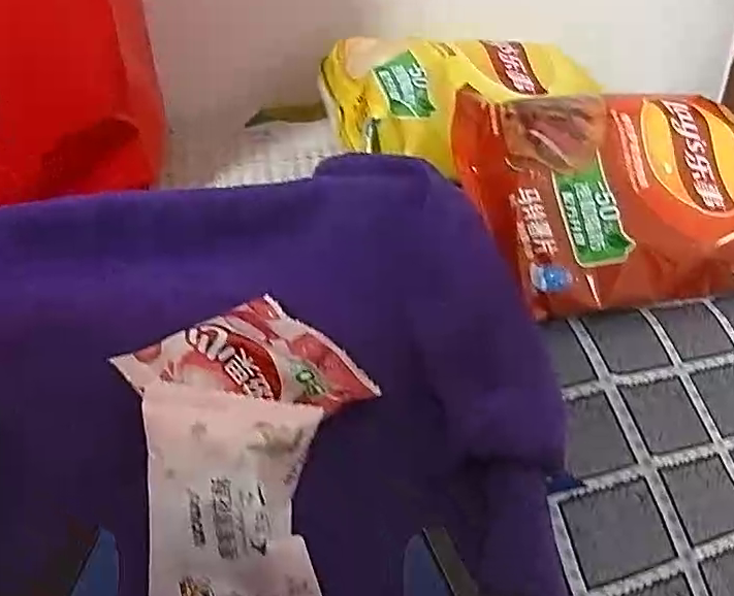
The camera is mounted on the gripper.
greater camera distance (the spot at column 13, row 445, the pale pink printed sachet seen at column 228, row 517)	The spot at column 13, row 445.
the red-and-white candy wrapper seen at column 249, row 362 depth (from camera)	0.214 m.
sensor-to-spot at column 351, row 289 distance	0.261 m.
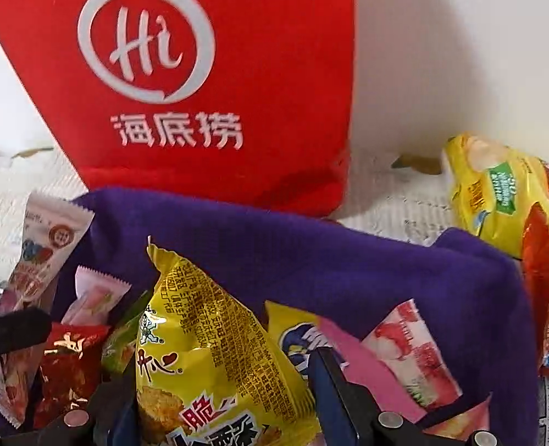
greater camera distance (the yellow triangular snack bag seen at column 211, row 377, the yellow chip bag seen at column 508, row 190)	The yellow chip bag.
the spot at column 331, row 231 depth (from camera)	0.221 m.
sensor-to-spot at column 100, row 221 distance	0.244 m.
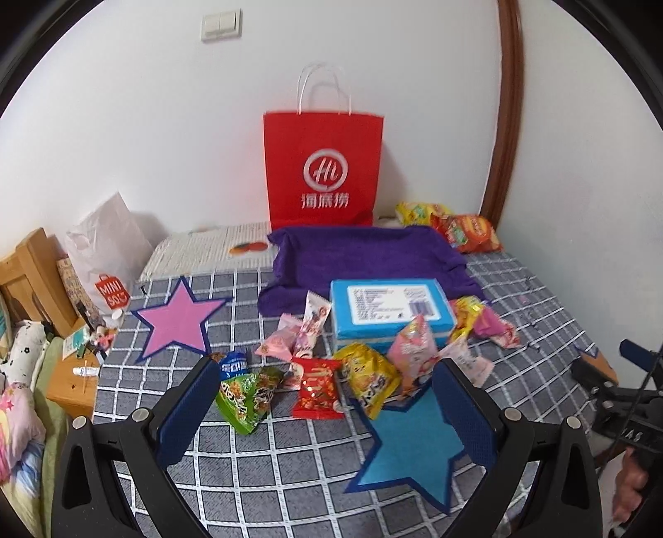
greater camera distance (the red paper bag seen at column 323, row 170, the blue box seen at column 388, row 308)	The red paper bag.
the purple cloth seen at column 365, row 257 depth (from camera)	0.496 m.
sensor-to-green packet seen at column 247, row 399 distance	0.229 m.
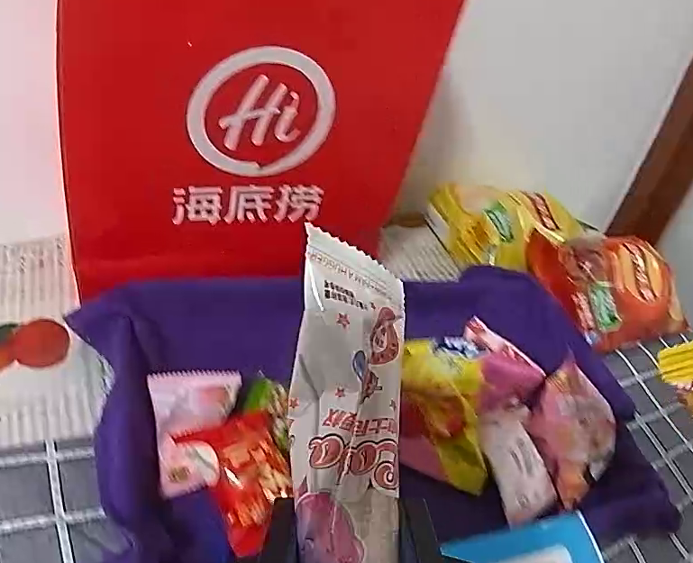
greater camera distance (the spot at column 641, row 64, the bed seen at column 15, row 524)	The spot at column 641, row 64.
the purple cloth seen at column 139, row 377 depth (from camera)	0.301 m.
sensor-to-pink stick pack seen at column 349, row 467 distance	0.106 m.
